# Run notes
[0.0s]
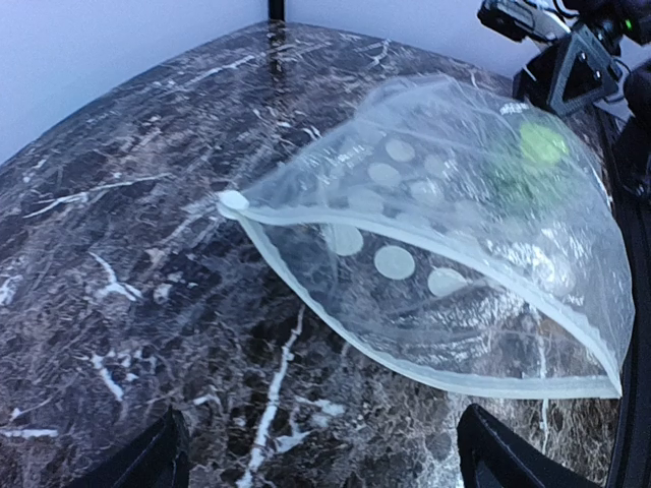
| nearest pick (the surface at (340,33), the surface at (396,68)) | the surface at (396,68) |
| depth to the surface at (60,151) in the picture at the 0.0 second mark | 33.9 cm |
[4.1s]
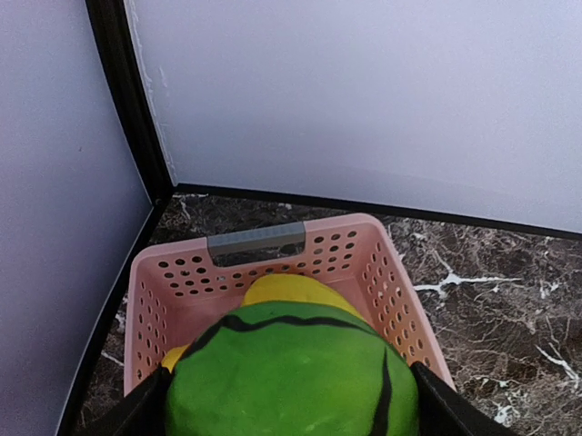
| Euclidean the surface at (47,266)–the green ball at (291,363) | 29.0 cm |
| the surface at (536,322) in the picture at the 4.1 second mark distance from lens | 26.3 cm |
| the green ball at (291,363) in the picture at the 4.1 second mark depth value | 6.6 cm |
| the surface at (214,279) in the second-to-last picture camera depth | 23.3 cm |
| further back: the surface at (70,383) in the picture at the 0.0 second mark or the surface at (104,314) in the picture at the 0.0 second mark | the surface at (104,314) in the picture at the 0.0 second mark |
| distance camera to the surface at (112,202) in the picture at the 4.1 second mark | 34.7 cm |
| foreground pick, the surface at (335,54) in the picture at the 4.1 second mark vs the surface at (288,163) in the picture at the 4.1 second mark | the surface at (335,54) in the picture at the 4.1 second mark |
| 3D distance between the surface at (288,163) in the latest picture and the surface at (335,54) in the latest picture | 15.1 cm |
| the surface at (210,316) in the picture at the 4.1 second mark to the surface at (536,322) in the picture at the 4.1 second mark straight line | 36.4 cm |
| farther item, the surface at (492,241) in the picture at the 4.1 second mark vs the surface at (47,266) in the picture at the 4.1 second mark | the surface at (492,241) in the picture at the 4.1 second mark |
